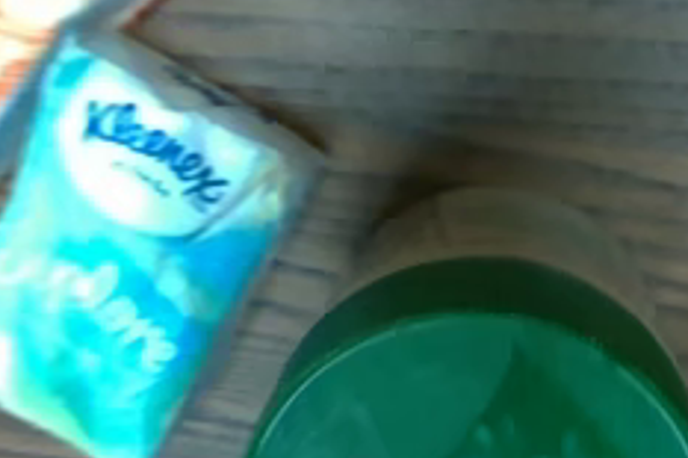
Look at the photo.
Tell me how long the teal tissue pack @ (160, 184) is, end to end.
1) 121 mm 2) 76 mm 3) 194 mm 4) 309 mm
2

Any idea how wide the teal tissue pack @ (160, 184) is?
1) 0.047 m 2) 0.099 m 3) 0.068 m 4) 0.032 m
1

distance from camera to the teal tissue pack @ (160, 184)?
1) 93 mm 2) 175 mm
2

